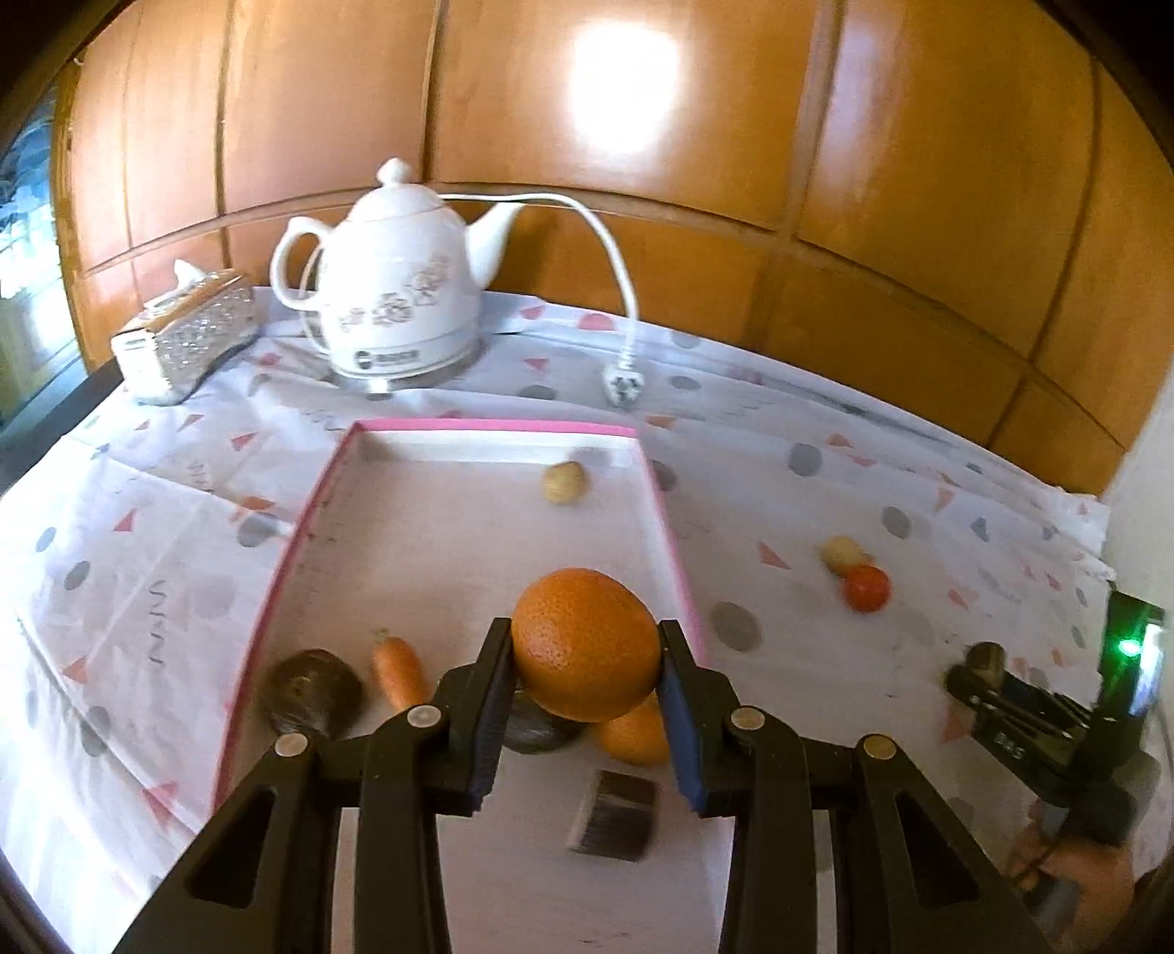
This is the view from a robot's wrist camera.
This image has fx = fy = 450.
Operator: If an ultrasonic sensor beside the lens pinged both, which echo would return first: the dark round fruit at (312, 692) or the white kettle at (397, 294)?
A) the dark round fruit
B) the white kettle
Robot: A
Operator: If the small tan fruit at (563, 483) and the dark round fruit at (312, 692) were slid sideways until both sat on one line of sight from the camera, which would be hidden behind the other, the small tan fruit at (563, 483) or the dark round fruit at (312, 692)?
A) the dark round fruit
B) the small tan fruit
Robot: B
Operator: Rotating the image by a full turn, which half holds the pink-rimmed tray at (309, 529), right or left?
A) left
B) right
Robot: A
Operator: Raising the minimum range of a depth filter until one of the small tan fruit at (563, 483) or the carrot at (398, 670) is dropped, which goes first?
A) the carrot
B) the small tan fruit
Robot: A
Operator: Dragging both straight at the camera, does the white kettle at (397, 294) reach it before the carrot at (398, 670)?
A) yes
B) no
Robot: B
